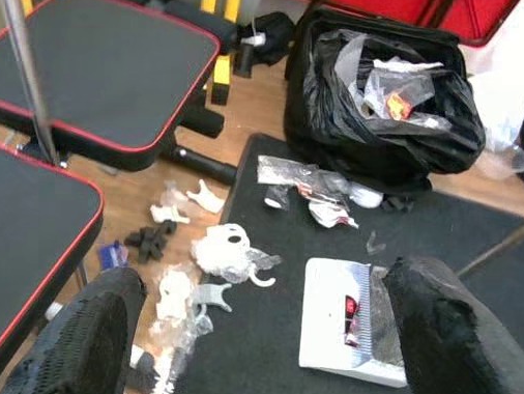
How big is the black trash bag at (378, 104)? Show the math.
Actual size ≈ 51.3 cm
Endpoints: (288, 85), (482, 127)
Apparent size = √((482 − 288)² + (127 − 85)²) = 198 px
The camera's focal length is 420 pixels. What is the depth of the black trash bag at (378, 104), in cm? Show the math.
Distance from the camera = focal length × actual size ÷ apparent size = 420 × 51.3 ÷ 198 = 108.8 cm
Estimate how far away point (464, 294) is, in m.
0.079
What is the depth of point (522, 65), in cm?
134.1
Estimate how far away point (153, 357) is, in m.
0.719
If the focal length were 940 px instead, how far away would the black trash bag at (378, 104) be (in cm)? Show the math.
Distance from the camera = focal length × actual size ÷ apparent size = 940 × 51.3 ÷ 198 = 243.5 cm
